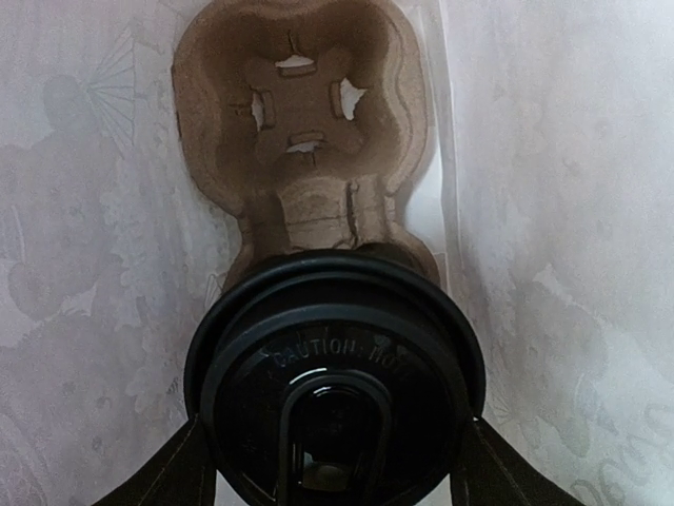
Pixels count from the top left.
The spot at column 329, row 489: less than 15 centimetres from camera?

Yes

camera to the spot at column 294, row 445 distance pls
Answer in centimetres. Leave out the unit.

8.3

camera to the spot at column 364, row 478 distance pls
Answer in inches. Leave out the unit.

3.2

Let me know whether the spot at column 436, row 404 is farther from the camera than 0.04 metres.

Yes

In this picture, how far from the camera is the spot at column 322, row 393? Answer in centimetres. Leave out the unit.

8.2

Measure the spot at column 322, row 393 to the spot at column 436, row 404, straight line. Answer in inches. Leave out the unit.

1.1

